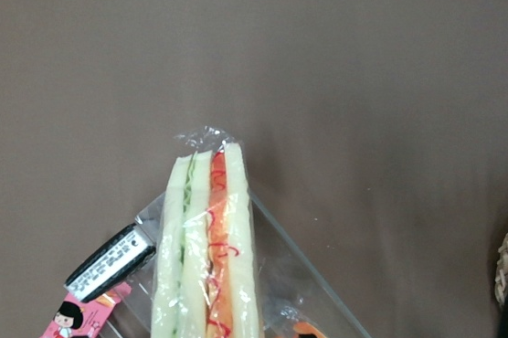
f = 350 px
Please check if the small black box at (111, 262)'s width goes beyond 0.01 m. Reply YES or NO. YES
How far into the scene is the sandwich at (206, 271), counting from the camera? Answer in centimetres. The camera is 17.7 cm from the sandwich at (206, 271).
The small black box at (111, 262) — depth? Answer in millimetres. Maybe 271 mm.
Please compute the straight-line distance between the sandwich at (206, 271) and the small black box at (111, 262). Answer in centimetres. 12.1 cm
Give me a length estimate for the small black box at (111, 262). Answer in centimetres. Probably 7.7 cm.
